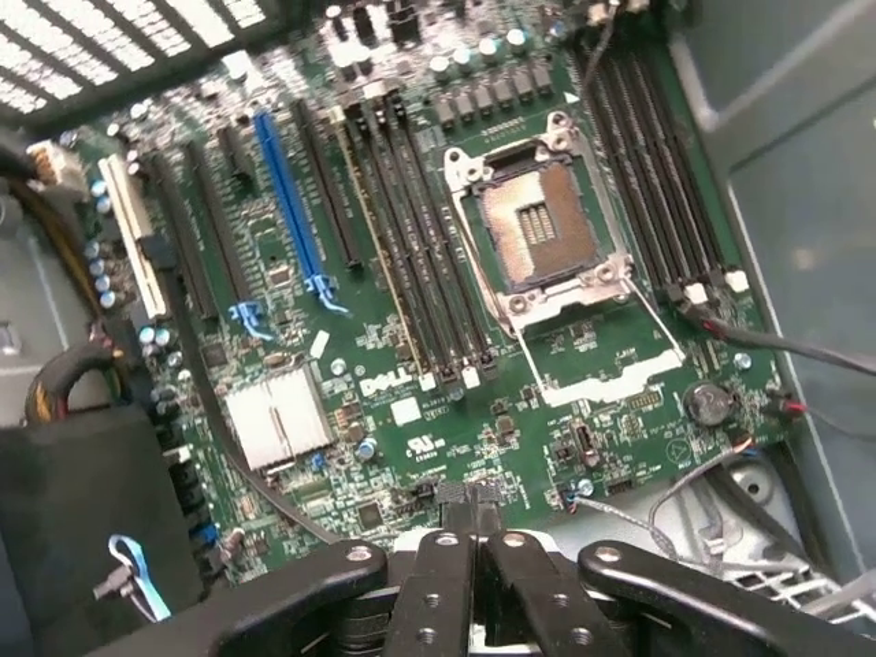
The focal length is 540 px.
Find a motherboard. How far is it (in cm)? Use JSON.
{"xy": [440, 212], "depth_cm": 27.6}
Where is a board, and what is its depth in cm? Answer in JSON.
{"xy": [494, 431], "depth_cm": 28.0}
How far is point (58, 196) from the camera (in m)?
0.28
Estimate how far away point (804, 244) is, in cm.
22.7
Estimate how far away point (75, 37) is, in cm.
24.3
